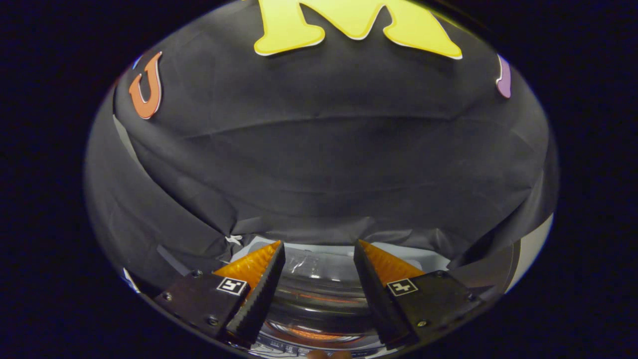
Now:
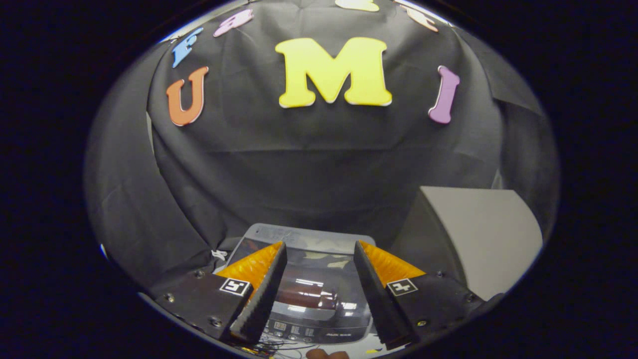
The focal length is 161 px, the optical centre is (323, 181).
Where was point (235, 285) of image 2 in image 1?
on the gripper
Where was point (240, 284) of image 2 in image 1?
on the gripper
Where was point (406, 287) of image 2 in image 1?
on the gripper
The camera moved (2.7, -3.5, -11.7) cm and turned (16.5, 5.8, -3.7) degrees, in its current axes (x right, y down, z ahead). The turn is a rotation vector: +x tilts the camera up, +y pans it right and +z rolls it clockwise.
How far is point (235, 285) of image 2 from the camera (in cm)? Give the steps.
In image 1: it moves with the camera, so can't triangulate
Estimated depth ≈ 6.1 cm
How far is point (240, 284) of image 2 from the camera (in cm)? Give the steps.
In image 1: it moves with the camera, so can't triangulate
Estimated depth ≈ 6.4 cm
